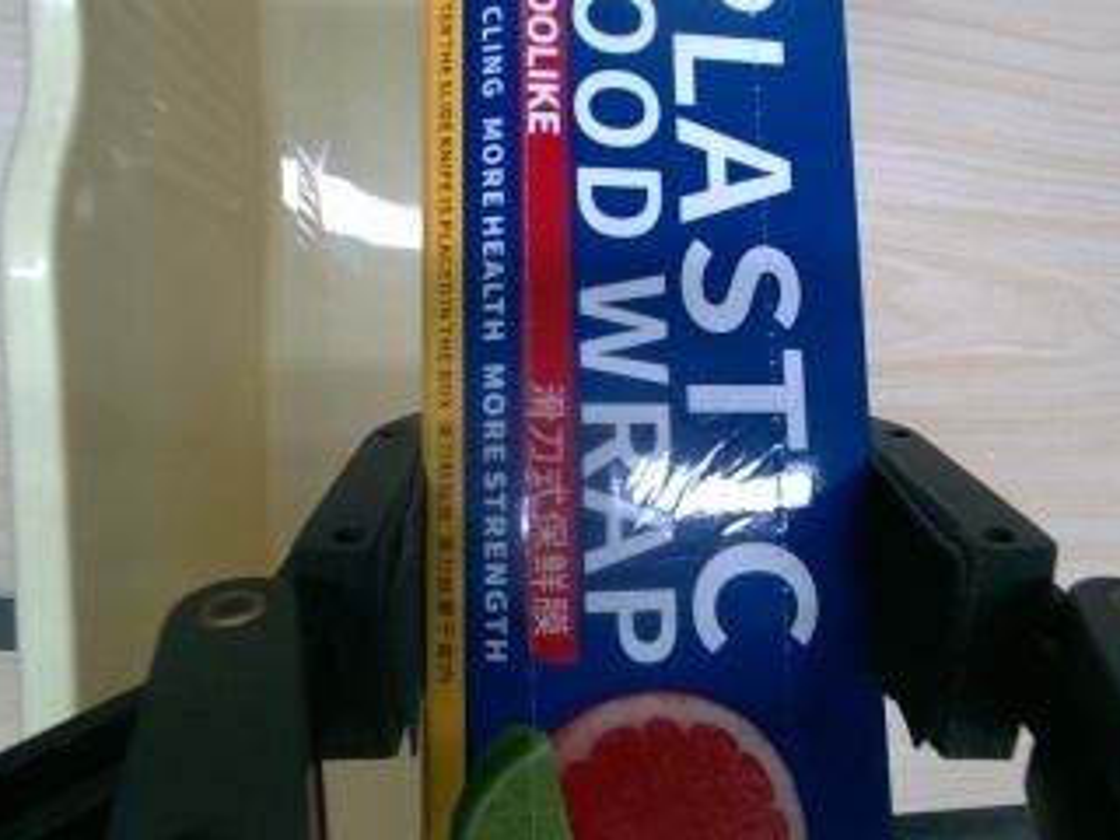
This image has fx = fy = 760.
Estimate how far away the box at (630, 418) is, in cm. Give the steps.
True span ~ 5.2 cm
Edge pixels: (428, 418), (866, 418)
Span in the image = 866 - 428 = 438 px
Distance = focal length * true span / span in the image = 760 * 5.2 / 438 = 9.0 cm
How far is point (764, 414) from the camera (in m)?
0.09
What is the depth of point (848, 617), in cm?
8.7
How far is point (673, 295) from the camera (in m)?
0.09
